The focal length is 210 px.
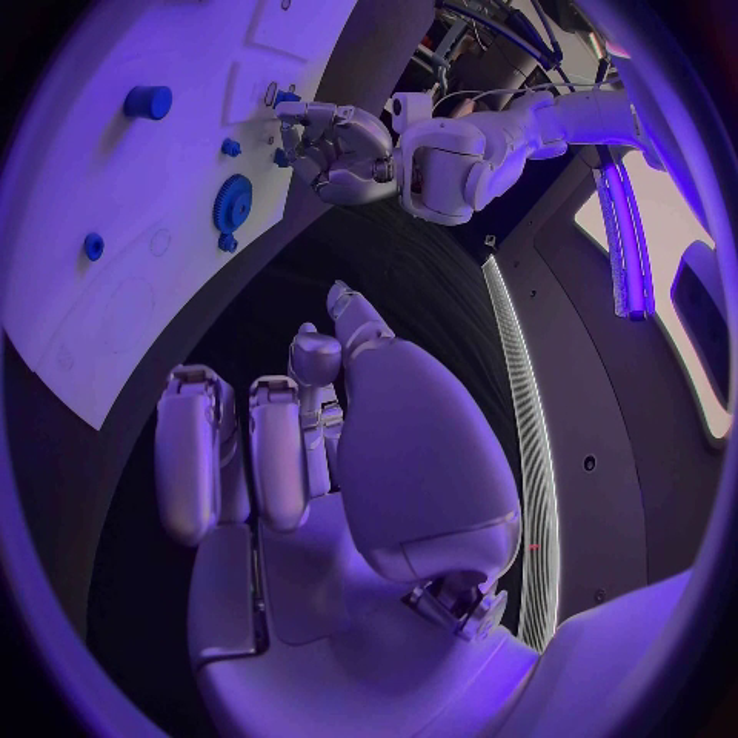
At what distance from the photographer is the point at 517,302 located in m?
1.740

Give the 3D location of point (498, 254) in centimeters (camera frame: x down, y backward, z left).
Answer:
(-126.9, -234.3, -187.2)

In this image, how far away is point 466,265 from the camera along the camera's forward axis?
2.122 meters

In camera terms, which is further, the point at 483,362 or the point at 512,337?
the point at 512,337

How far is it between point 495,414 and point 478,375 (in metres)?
0.219

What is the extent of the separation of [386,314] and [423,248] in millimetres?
962

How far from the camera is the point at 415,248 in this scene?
1.461 m

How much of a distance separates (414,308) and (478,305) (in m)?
1.081

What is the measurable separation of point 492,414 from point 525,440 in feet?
1.209

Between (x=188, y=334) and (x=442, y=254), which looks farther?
(x=442, y=254)

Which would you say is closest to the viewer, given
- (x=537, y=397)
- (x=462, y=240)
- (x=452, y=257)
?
(x=537, y=397)

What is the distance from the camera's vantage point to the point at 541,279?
1.536 metres

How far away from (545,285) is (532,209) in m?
1.445

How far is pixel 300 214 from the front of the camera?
433 millimetres

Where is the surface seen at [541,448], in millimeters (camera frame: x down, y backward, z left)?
(404, -998, -1140)

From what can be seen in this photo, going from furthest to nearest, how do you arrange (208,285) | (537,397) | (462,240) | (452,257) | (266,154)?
(462,240) > (452,257) > (537,397) > (208,285) > (266,154)

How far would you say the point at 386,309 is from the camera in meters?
0.934

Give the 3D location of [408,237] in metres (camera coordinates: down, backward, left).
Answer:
(-0.822, -1.475, -0.351)

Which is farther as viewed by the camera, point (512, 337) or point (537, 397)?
point (512, 337)

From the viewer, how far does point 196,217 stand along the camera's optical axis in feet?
0.498

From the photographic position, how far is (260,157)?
0.629 feet

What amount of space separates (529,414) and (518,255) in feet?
5.673

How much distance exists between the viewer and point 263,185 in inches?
9.21
